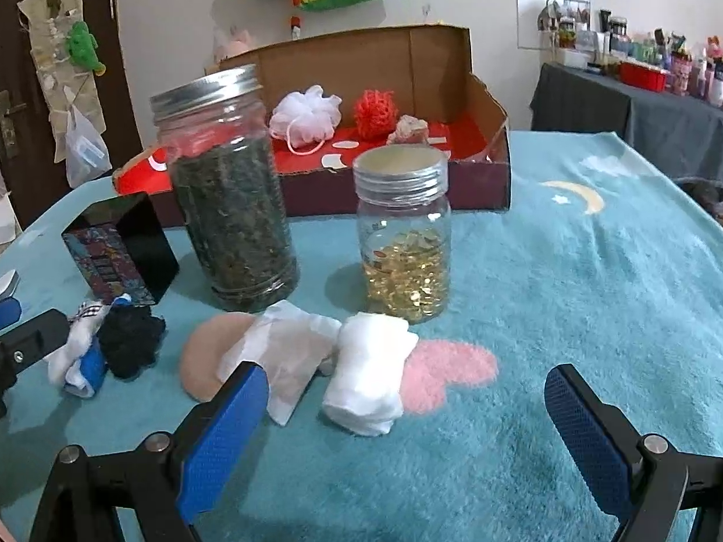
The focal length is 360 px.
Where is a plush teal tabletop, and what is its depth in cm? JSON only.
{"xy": [610, 303], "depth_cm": 17.3}
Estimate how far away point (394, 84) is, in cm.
43.1
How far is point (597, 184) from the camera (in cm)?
29.8
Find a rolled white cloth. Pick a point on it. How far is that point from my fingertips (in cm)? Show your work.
Where the fingertips would meet: pixel (406, 366), depth ≈ 12.9 cm
Rolled white cloth: pixel (370, 372), depth ≈ 12.8 cm
Ahead = object depth − fingertip depth = 12.8 − 12.9 = -0.1 cm
Right of the fingertips ≈ -1.3 cm
Down from the fingertips ≈ 0.2 cm
Straight-line distance = √(ahead² + right² + down²) = √((-0.1)² + (-1.3)² + 0.2²) = 1.3 cm
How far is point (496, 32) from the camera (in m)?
1.06
